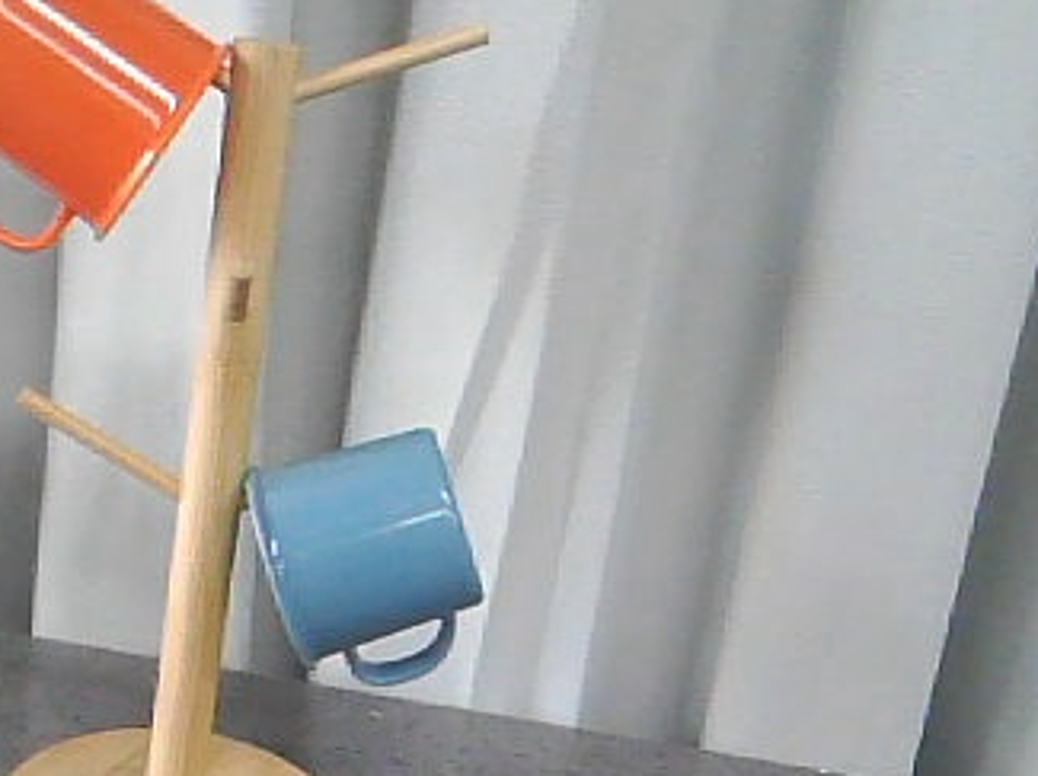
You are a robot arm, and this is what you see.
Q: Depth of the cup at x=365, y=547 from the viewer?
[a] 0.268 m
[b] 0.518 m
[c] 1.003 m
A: [b] 0.518 m
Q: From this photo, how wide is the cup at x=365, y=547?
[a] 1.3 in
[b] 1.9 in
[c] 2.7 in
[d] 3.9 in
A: [c] 2.7 in
